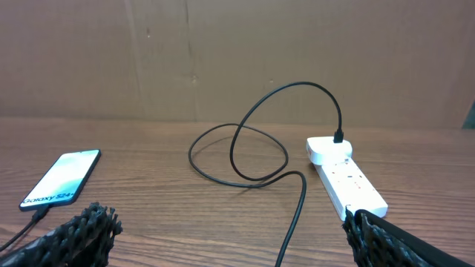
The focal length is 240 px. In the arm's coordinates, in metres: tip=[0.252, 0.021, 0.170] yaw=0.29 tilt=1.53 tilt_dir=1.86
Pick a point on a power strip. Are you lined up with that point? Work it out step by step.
Power strip: pixel (353, 193)
Spot straight below the gripper: below the image
Error right in the image ≈ 0.163 m
Error up in the image ≈ 0.194 m
Image right, in the arm's axes = (cos(yaw), sin(yaw)) = (cos(0.29), sin(0.29)) = (0.958, 0.286)
Image up, in the arm's axes = (-sin(yaw), cos(yaw)) = (-0.286, 0.958)
Move = error right * image right + error up * image up = 0.163 * (0.958, 0.286) + 0.194 * (-0.286, 0.958) = (0.101, 0.232) m
Target = tip + move = (0.252, 0.021) + (0.101, 0.232) = (0.353, 0.253) m
Distance to move = sqrt(0.101^2 + 0.232^2) = 0.253 m
Lined up (within 0.02 m)? 0.253 >= 0.02, so no
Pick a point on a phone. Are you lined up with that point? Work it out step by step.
Phone: pixel (56, 190)
Spot straight below the gripper: below the image
Error right in the image ≈ -0.291 m
Error up in the image ≈ 0.230 m
Image right, in the arm's axes = (cos(yaw), sin(yaw)) = (cos(0.29), sin(0.29)) = (0.958, 0.286)
Image up, in the arm's axes = (-sin(yaw), cos(yaw)) = (-0.286, 0.958)
Move = error right * image right + error up * image up = -0.291 * (0.958, 0.286) + 0.230 * (-0.286, 0.958) = (-0.345, 0.137) m
Target = tip + move = (0.252, 0.021) + (-0.345, 0.137) = (-0.093, 0.158) m
Distance to move = sqrt((-0.345)^2 + 0.137^2) = 0.371 m
Lined up (within 0.02 m)? 0.371 >= 0.02, so no
